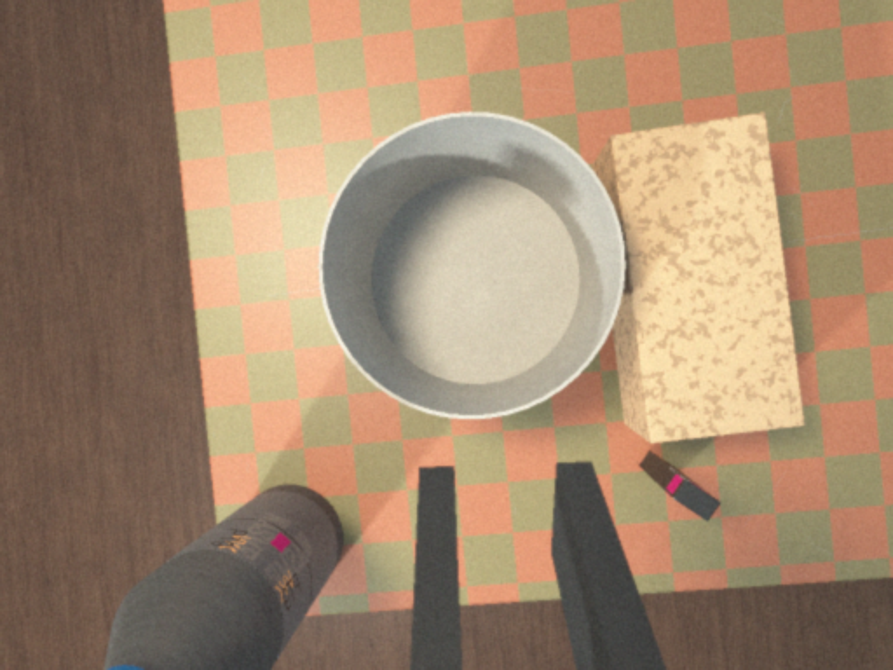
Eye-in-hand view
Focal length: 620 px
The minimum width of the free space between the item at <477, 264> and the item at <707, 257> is 9 millimetres.
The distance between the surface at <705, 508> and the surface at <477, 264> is 164 millimetres.
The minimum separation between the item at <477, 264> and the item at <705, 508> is 70 millimetres.
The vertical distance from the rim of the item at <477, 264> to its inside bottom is 81 millimetres.
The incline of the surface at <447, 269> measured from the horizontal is 0°.
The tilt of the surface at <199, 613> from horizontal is 63°.
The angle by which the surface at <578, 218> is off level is 85°.
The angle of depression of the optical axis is 86°.
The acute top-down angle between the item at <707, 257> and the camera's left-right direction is 83°.
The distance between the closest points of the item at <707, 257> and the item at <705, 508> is 16 millimetres.
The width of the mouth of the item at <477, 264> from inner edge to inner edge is 124 millimetres.
